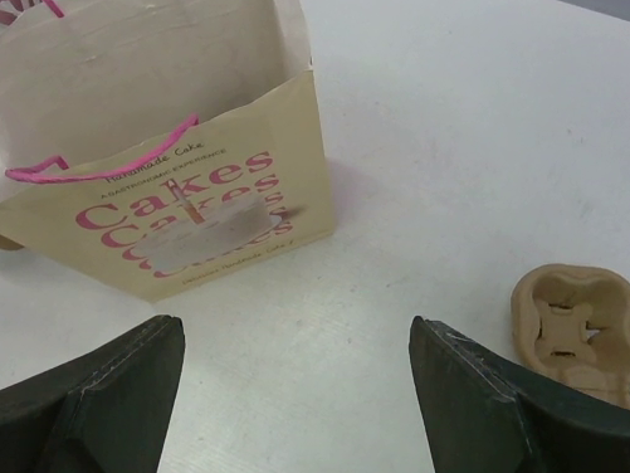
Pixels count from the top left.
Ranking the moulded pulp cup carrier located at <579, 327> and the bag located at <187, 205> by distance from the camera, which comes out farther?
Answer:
the moulded pulp cup carrier
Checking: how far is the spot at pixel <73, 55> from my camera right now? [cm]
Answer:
33.6 centimetres
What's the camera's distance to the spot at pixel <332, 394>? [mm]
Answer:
480 millimetres
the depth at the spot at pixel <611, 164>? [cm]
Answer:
53.5 centimetres
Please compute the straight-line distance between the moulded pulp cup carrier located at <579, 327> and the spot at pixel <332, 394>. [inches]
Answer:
9.4 inches
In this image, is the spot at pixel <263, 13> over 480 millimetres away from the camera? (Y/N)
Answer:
N
